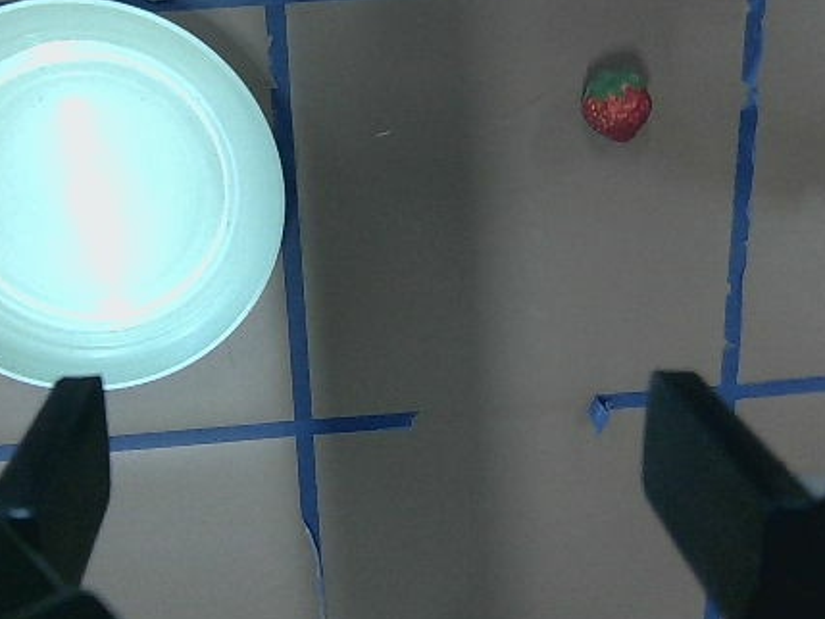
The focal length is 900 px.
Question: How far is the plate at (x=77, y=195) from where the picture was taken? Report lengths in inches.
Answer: roughly 18 in

